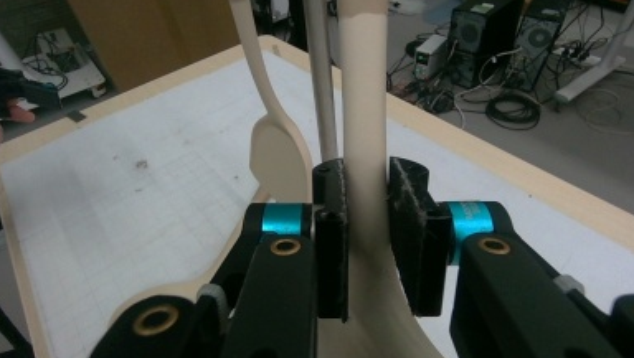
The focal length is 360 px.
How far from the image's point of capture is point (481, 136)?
146.3cm

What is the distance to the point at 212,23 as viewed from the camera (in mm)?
1987

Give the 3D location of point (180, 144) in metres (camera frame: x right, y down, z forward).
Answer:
(-0.212, -0.054, 0.569)

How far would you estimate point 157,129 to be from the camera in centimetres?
60.3

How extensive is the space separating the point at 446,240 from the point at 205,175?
1.556 feet

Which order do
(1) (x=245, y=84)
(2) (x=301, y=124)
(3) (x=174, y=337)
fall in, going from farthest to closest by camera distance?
(1) (x=245, y=84) → (2) (x=301, y=124) → (3) (x=174, y=337)

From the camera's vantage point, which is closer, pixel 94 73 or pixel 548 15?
pixel 548 15

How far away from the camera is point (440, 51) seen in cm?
168.0

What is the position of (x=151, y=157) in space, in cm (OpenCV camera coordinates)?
(-25.2, -3.3, 55.4)

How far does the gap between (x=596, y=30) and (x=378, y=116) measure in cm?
242.5

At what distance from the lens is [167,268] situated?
41.1 cm

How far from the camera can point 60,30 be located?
211.9 cm

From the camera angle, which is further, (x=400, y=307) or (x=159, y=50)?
(x=159, y=50)

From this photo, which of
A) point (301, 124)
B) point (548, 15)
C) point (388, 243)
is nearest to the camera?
point (388, 243)

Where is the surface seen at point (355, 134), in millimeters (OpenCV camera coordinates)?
(12, -13, 106)

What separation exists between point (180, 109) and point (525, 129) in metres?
1.382

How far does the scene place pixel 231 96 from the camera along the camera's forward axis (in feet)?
2.151

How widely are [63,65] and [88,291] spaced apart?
2105 millimetres

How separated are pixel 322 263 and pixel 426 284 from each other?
24mm

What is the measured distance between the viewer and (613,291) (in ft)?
1.108

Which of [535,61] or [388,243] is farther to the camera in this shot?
[535,61]

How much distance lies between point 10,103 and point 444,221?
48.9cm

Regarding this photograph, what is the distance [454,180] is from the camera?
1.501 ft
